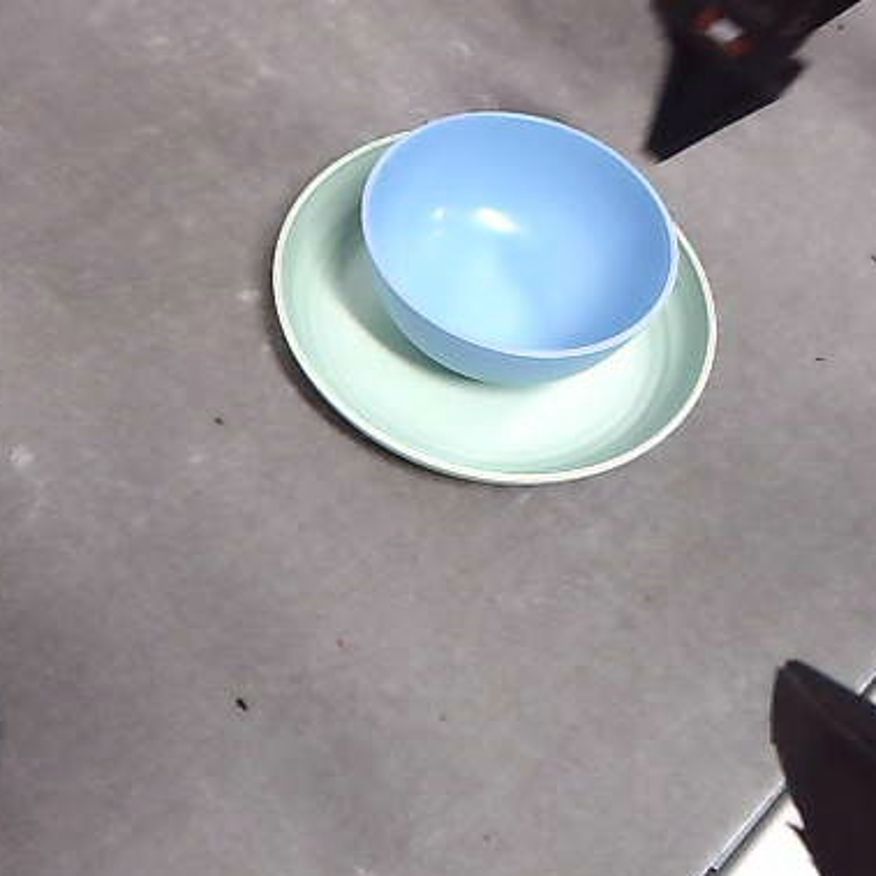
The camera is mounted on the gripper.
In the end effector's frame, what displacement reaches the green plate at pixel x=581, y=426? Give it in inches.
3.3in right, then 3.2in down, then 12.9in forward
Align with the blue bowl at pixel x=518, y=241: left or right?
Right
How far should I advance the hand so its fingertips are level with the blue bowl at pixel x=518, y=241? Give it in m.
0.396m
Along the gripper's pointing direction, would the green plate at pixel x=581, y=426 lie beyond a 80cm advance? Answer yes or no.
No
